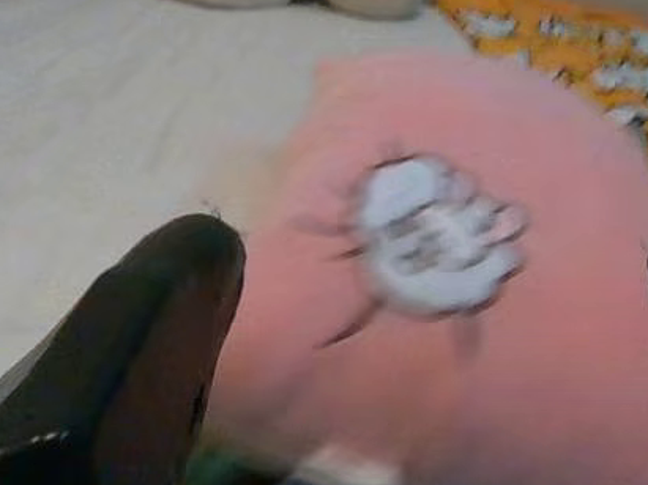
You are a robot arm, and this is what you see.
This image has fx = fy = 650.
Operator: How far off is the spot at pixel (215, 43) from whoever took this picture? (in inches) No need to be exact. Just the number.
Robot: 34
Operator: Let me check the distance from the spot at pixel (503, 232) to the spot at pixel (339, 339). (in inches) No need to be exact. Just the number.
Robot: 3
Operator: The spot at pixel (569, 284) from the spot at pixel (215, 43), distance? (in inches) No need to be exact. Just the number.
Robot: 29
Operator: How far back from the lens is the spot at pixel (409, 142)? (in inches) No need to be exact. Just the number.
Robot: 12
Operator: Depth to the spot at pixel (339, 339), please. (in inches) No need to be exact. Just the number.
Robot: 9
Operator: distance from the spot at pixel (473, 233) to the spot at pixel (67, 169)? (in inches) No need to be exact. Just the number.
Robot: 15
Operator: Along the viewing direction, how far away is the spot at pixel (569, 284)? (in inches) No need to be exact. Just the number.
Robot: 10
